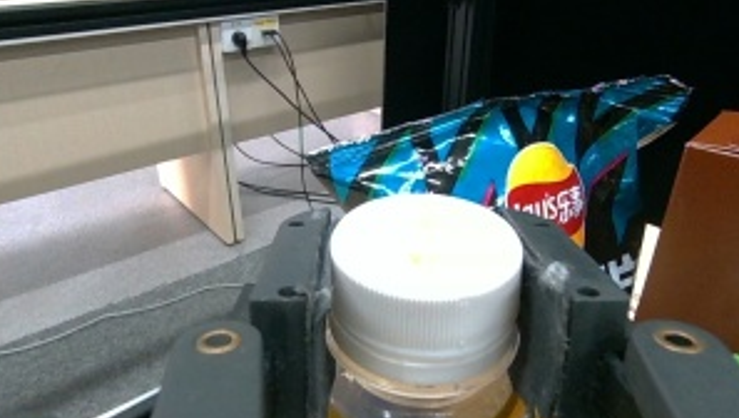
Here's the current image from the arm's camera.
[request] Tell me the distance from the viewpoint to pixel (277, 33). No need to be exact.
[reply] 146 centimetres.
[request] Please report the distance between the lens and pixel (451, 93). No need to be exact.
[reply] 135 centimetres.
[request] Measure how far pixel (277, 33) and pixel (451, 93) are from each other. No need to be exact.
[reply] 50 centimetres.
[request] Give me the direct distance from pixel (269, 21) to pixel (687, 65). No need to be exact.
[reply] 99 centimetres.
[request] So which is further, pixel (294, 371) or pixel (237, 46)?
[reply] Pixel (237, 46).
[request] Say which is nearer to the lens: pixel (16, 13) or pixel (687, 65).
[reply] Pixel (16, 13).
